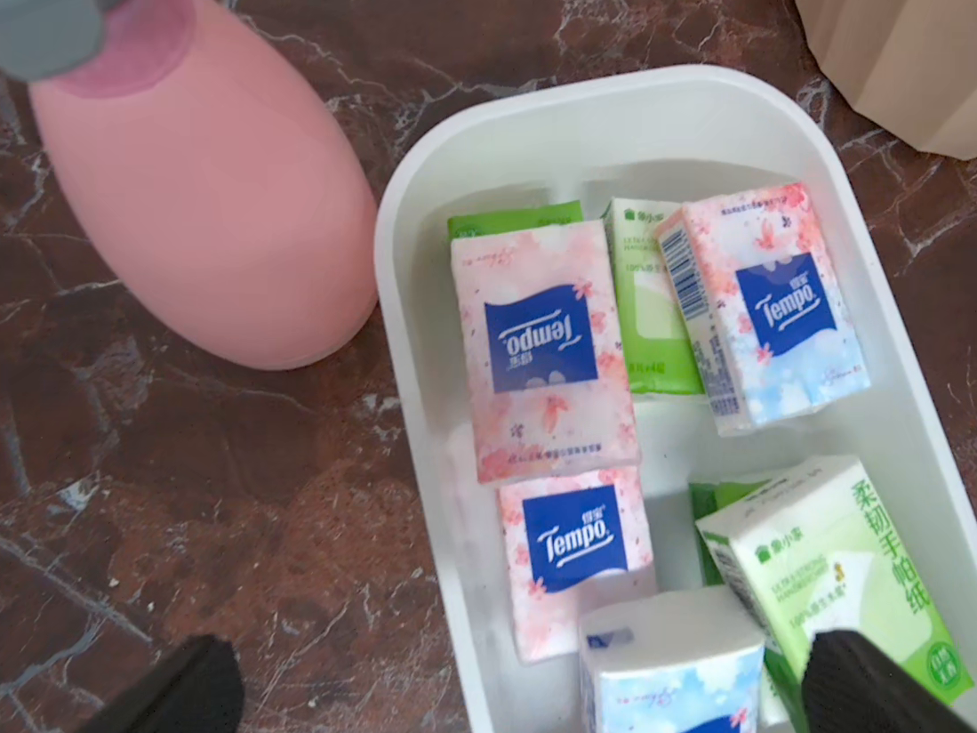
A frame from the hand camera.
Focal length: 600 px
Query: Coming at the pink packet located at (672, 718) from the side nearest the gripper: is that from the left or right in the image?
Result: left
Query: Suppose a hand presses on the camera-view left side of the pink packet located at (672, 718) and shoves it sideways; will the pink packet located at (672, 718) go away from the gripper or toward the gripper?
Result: away from the gripper
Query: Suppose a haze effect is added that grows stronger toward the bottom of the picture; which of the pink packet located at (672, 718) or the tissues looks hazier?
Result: the pink packet
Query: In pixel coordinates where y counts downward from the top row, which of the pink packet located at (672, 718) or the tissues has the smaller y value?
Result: the tissues
